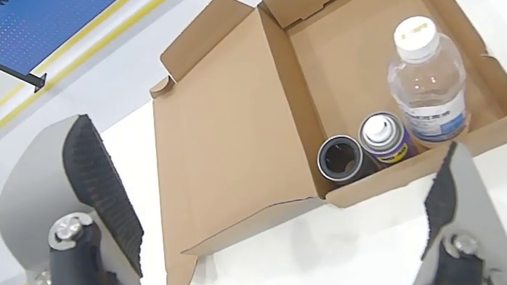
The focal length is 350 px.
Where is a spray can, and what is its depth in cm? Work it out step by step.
Position in the image: (383, 136)
Opposite edges: (365, 149), (405, 128)
Size in the image = sqrt((405 - 365)^2 + (149 - 128)^2) = 45 px
True size ≈ 4.2 cm
Distance = focal length * true size / size in the image = 350 * 4.2 / 45 = 32.7 cm
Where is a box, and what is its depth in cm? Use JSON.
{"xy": [283, 75], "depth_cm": 46.6}
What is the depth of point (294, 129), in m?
0.42
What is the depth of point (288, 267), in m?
0.44
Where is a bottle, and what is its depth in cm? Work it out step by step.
Position in the image: (426, 72)
Opposite edges: (390, 88), (464, 70)
Size in the image = sqrt((464 - 390)^2 + (88 - 70)^2) = 76 px
True size ≈ 5.9 cm
Distance = focal length * true size / size in the image = 350 * 5.9 / 76 = 27.2 cm
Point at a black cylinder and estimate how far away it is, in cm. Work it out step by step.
Position in the image: (341, 158)
Opposite edges: (325, 142), (358, 179)
Size in the image = sqrt((358 - 325)^2 + (179 - 142)^2) = 50 px
True size ≈ 5.4 cm
Distance = focal length * true size / size in the image = 350 * 5.4 / 50 = 37.8 cm
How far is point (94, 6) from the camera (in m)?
2.48
